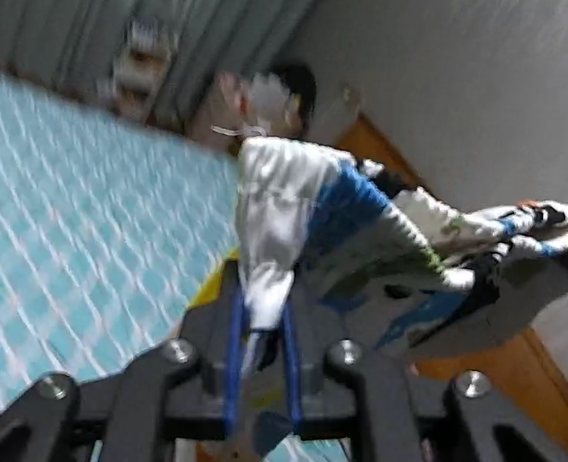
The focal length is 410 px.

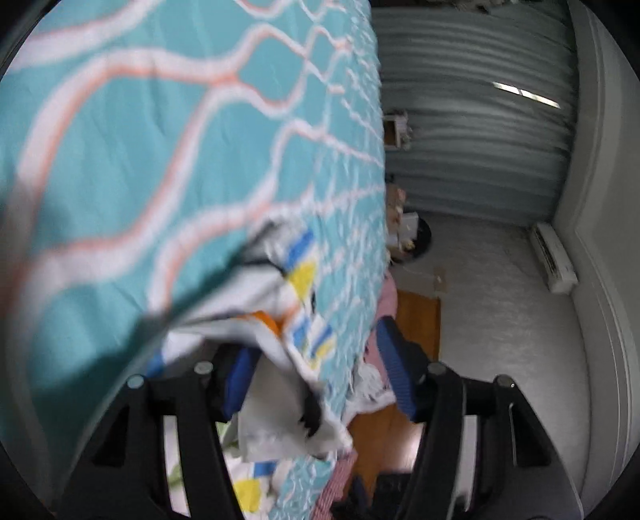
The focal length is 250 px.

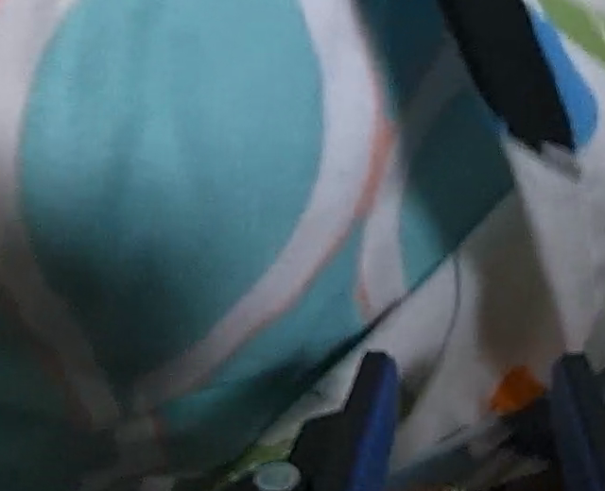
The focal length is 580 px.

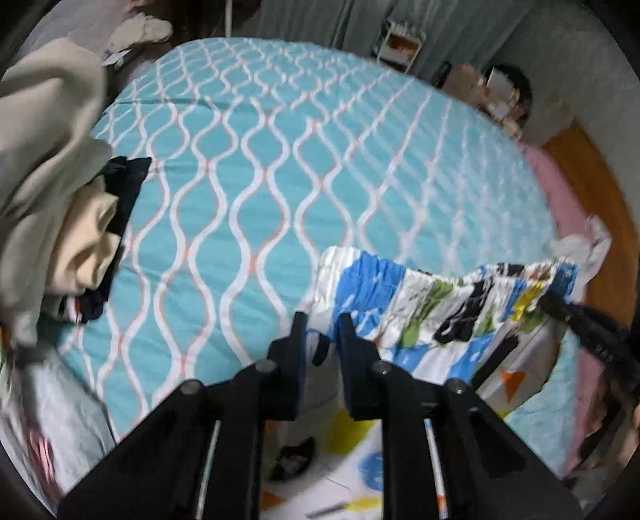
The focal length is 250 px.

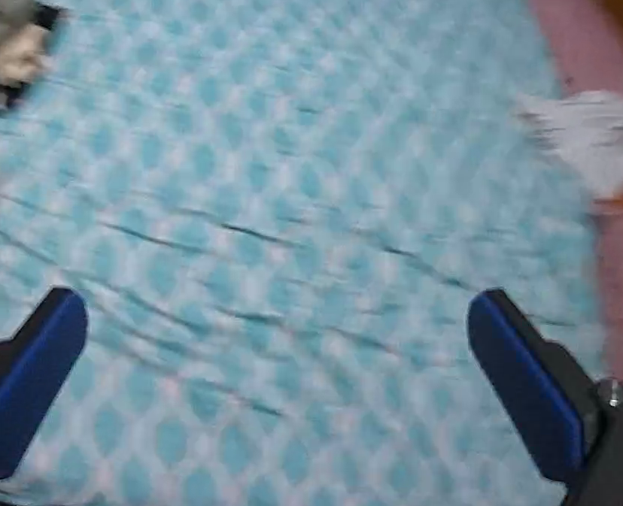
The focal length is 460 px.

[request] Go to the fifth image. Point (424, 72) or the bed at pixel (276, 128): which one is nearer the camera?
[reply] The bed at pixel (276, 128)
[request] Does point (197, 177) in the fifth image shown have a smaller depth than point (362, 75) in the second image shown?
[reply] No
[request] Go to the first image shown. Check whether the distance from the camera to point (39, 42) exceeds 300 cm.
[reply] No
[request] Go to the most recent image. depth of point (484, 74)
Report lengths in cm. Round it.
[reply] About 107 cm
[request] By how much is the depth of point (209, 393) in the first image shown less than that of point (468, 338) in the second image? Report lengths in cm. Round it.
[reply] 124 cm
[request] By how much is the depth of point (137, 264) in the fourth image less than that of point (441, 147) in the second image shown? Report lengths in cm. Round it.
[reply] 145 cm
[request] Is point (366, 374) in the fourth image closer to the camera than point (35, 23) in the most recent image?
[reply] Yes
